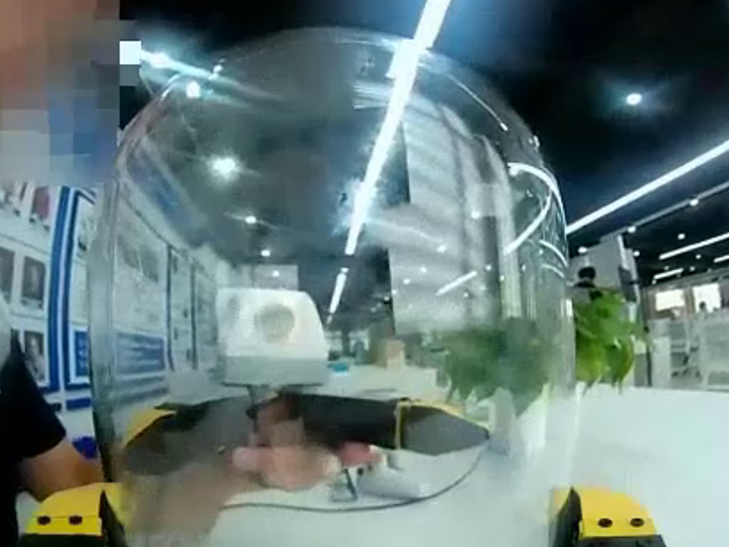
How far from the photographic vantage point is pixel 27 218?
123.7 centimetres

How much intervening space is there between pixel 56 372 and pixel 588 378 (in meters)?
2.087

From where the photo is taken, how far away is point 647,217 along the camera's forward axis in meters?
3.787

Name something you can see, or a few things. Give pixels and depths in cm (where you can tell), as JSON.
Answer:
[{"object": "plant", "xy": [594, 336], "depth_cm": 48.6}, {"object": "box", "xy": [272, 342]}, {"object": "cover", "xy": [326, 333]}]

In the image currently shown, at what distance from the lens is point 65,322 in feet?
4.974

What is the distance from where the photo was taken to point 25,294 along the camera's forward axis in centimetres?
120.6

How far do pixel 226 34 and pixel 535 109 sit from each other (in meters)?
2.396

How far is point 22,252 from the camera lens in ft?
3.921

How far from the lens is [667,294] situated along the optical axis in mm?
3974

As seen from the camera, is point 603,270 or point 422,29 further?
point 603,270

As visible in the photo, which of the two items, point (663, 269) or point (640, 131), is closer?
point (640, 131)

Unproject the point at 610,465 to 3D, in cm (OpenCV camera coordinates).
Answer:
(38.9, 28.4, 44.3)

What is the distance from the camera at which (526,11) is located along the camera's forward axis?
1.825m

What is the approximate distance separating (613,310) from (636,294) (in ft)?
12.006

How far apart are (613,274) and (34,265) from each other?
5.336 metres

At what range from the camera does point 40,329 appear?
50.87 inches

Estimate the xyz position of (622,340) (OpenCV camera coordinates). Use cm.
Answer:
(41.6, 9.6, 50.0)
